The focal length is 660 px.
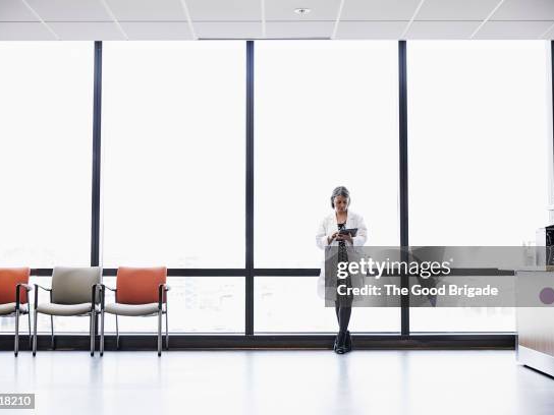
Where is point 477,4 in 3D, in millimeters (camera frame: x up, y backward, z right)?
(1656, -5435, 1631)

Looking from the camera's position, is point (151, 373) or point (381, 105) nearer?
point (151, 373)

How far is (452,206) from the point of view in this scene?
6769mm

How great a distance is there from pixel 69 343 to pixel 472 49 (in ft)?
16.5

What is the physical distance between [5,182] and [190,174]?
1867 millimetres

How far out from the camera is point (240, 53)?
683cm

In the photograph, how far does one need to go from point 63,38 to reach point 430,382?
4.44 m

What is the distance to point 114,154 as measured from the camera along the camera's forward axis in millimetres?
6769

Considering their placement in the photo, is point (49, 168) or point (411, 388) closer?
point (411, 388)

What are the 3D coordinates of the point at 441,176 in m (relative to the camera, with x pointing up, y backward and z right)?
(0.32, -6.81, 1.68)

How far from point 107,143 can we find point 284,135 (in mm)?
1815

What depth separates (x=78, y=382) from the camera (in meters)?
4.74

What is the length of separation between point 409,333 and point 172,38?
3.70 meters

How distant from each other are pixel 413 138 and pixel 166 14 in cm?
278

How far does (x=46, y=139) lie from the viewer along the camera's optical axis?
22.1 ft

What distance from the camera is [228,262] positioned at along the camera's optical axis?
666cm

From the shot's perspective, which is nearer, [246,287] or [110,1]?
[110,1]

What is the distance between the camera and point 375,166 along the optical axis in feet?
22.3

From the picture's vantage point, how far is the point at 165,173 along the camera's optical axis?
266 inches

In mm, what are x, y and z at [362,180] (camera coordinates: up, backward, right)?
(275, -6789, 867)

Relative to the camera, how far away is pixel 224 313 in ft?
21.8
